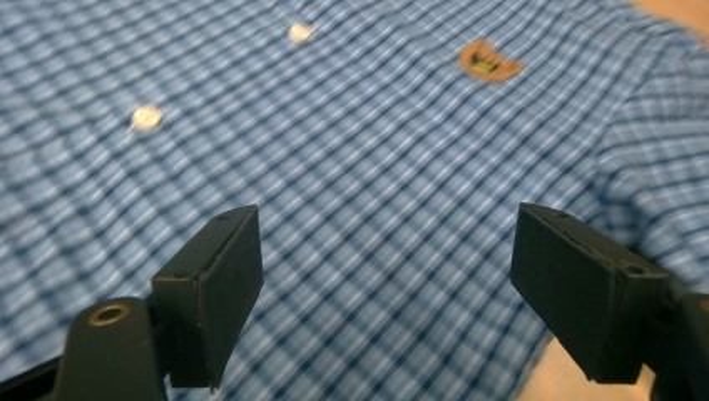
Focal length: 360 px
* **pixel [559, 50] range from camera:** 0.200 metres
* **the small chest badge z distance from camera:** 0.189 metres
* **pixel [626, 147] range from camera:** 0.169 metres
